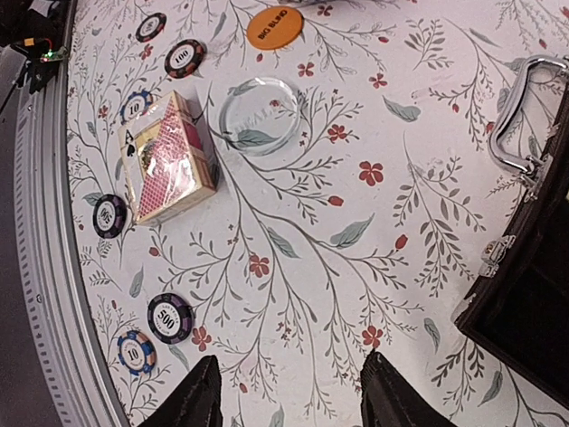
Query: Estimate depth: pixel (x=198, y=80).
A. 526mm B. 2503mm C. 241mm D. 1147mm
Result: C
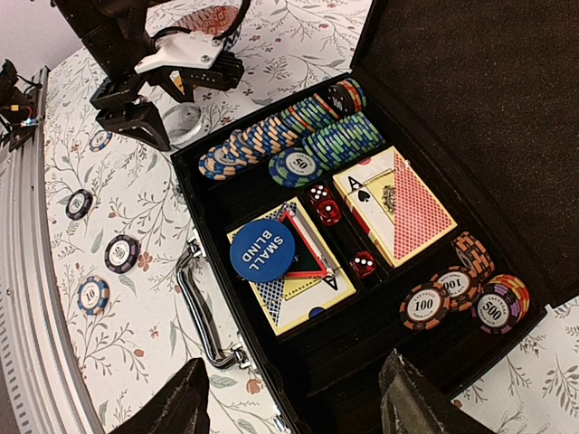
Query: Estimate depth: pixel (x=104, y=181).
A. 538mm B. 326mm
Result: B
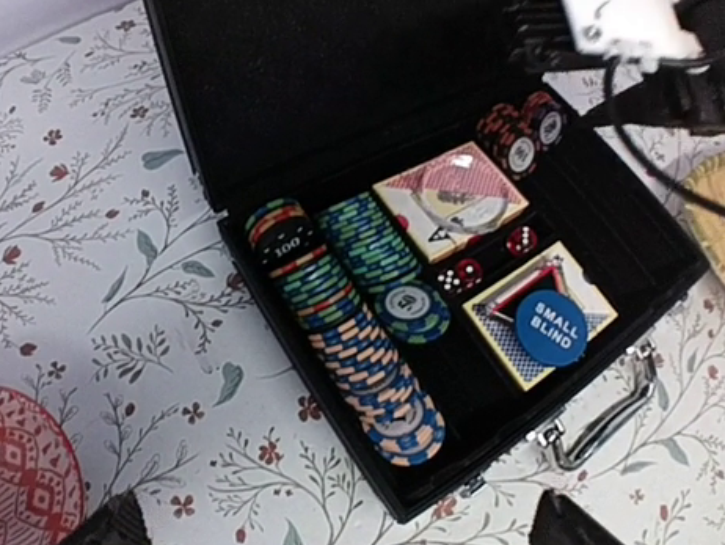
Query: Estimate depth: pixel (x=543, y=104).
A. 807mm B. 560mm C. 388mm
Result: C
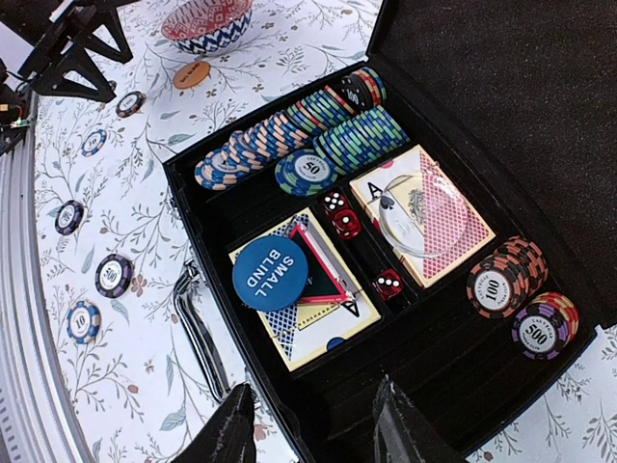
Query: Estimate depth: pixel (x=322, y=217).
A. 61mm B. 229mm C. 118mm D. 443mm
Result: B
